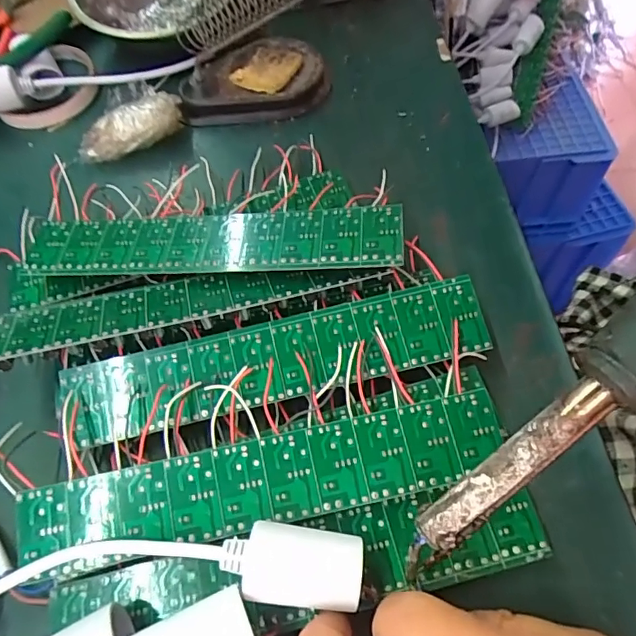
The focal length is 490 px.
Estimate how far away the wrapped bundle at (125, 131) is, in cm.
33.0
